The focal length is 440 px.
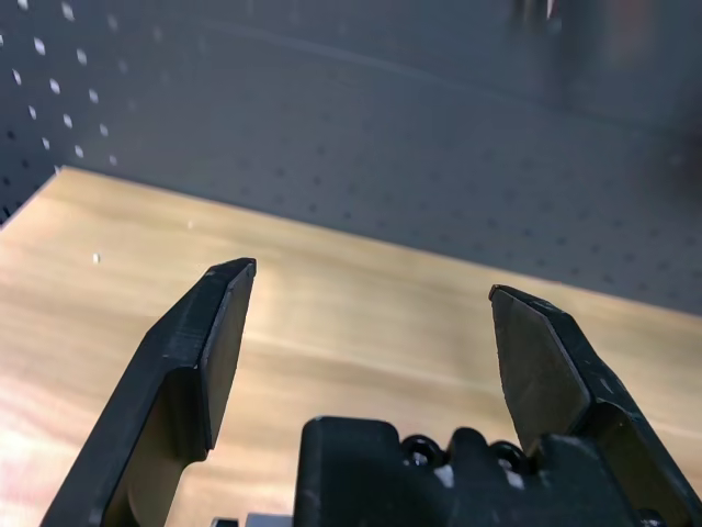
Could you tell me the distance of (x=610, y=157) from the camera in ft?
0.778

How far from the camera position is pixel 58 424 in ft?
0.674

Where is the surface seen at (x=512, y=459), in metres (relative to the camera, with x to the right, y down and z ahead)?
(0.025, 0.029, 0.064)

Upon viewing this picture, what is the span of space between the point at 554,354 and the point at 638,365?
0.203 m

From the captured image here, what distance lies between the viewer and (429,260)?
0.290 m

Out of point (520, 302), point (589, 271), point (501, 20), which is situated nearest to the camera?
point (520, 302)

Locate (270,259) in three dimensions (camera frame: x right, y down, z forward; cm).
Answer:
(-5.0, -0.5, 28.0)

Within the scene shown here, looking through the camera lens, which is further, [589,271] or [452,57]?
[589,271]

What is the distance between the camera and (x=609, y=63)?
0.201 meters

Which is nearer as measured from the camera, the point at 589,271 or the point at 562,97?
the point at 562,97

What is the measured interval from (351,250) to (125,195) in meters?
0.165

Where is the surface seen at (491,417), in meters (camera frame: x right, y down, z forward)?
(0.074, 0.078, 0.221)

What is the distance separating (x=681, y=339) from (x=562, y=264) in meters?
0.082

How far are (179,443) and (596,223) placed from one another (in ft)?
0.902

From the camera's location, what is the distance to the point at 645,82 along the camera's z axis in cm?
20.6

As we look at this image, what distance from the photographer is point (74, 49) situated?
22.8cm

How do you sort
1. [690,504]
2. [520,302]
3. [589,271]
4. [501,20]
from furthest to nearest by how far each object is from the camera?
[589,271]
[501,20]
[520,302]
[690,504]

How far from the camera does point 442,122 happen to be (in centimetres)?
23.3

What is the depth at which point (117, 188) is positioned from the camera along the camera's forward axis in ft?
1.009

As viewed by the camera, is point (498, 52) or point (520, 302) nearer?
point (520, 302)

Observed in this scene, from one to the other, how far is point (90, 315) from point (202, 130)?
126 mm

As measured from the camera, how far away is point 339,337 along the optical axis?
24.7cm

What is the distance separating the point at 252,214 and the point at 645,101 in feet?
0.776
